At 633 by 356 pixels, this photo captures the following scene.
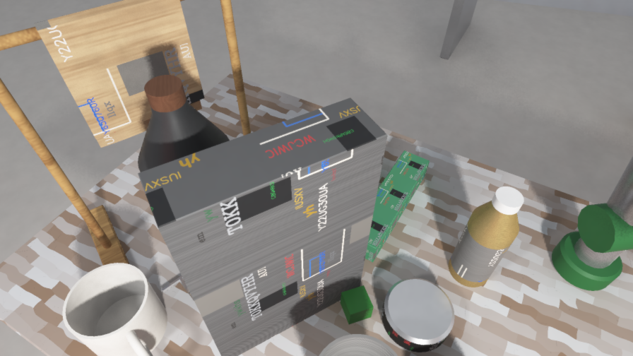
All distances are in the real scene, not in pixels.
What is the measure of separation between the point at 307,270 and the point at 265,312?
0.071 m

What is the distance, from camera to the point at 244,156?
32.3 centimetres

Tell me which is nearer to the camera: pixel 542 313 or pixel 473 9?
pixel 542 313

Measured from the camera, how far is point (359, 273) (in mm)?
513

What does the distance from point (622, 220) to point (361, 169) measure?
1.116 ft

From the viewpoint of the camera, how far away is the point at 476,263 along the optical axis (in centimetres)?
51.5

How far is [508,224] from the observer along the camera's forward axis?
1.520ft

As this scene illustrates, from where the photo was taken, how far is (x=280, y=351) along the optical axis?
0.499 metres

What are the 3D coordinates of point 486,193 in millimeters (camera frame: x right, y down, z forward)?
(275, 25, 666)

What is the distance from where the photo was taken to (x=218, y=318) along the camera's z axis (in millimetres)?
408

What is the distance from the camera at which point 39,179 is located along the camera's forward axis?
159.9cm

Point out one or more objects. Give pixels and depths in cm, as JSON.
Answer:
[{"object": "bottle", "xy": [486, 238], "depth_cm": 47.6}, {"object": "box", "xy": [271, 220], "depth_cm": 34.0}, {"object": "can", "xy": [417, 314], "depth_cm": 49.4}]

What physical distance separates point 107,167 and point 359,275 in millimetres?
1443

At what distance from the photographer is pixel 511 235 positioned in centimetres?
47.1

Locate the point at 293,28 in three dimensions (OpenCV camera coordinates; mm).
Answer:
(-133, -864, 2376)

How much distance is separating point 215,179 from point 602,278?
1.683 feet

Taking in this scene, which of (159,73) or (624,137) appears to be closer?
(159,73)

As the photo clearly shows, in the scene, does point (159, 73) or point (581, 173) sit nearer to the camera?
point (159, 73)
